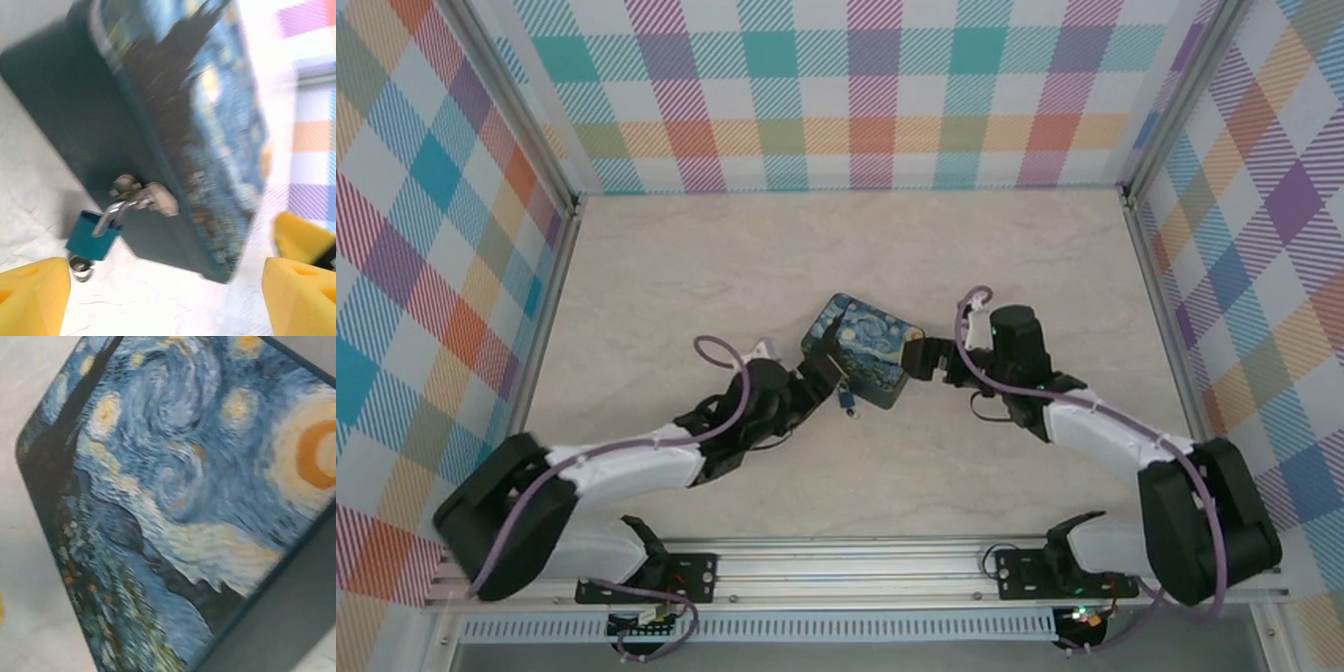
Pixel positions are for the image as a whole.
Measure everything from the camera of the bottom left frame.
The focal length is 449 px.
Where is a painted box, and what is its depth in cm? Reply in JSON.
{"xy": [199, 506], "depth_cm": 14.9}
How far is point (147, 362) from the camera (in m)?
0.19
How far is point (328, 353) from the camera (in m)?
0.23
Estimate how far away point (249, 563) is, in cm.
13.1
